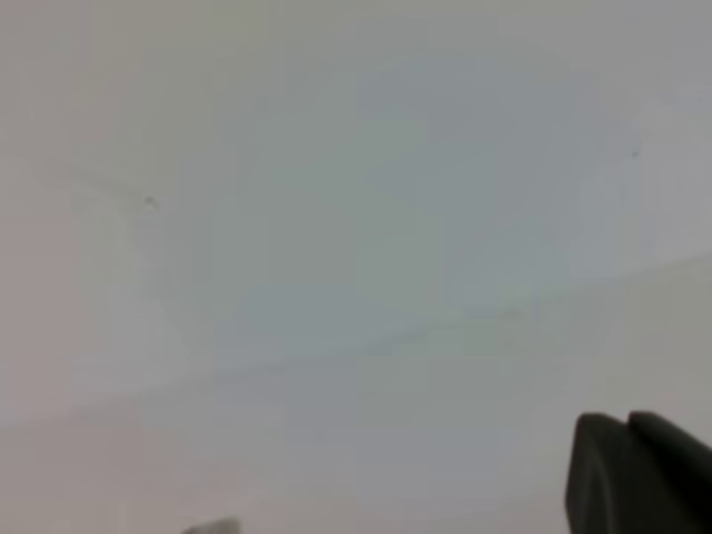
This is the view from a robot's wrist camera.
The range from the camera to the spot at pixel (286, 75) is 43.5 cm.
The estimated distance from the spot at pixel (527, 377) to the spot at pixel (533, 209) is 12.8 cm.
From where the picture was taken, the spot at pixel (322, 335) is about 58.8 cm away.
